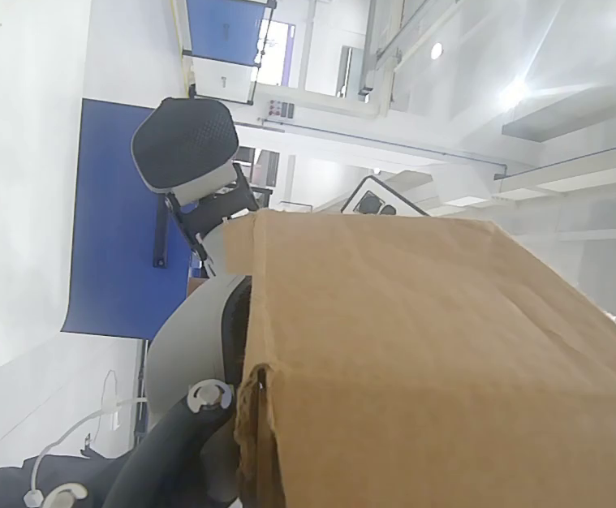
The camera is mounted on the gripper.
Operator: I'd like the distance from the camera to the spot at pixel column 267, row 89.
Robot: About 237.2 inches
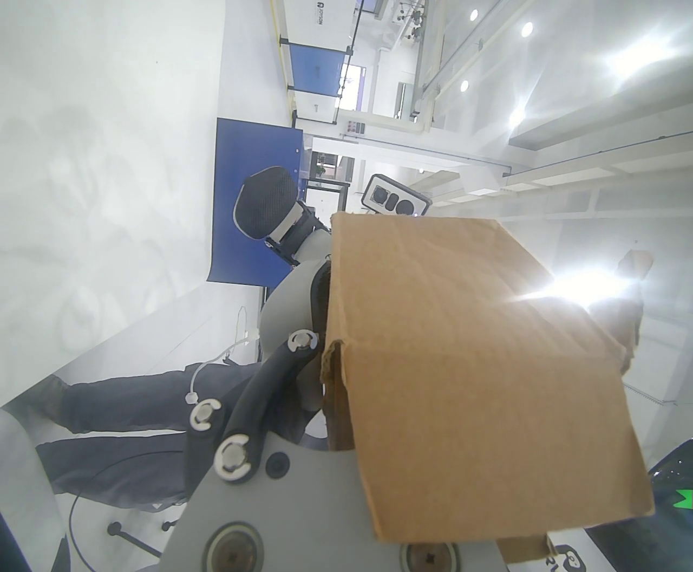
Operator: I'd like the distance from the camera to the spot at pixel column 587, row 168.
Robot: About 142.1 inches
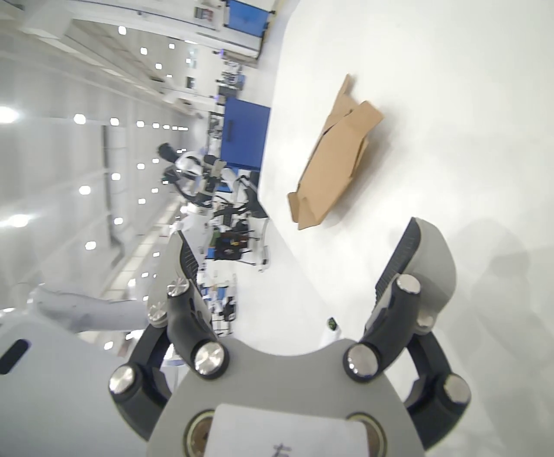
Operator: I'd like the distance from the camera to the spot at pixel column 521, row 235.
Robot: About 4.2 inches
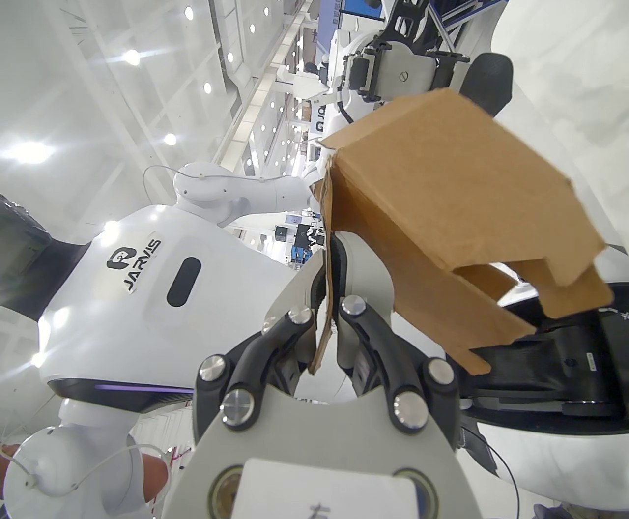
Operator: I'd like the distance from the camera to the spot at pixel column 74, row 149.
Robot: About 118.8 inches
